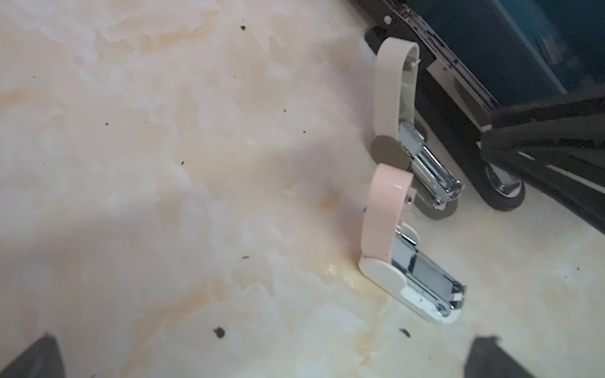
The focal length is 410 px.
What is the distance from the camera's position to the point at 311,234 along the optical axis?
0.240 metres

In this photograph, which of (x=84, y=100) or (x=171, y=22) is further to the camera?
(x=171, y=22)

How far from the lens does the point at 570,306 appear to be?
0.980 feet

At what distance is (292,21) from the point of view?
0.280 m

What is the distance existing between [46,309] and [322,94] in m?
0.191

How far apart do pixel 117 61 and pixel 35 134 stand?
5.9 cm

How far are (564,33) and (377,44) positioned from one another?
21.5 centimetres

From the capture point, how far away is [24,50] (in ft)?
0.661

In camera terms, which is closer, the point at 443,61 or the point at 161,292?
the point at 161,292

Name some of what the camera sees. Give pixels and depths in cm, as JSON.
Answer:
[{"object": "marble-look tabletop", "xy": [7, 14], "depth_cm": 20.3}, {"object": "cream stapler", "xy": [390, 91], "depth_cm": 22.9}]

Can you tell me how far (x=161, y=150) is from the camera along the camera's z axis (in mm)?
218

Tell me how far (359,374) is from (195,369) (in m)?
0.084

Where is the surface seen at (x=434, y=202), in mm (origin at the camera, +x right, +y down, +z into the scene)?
(80, 6, 271)

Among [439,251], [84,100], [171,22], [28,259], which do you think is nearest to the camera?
[28,259]

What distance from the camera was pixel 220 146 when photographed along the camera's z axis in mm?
232

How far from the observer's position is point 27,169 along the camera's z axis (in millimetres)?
189

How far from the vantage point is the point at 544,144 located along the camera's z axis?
0.619 feet

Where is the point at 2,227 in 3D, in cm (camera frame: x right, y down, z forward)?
(-13.8, 1.6, 17.9)
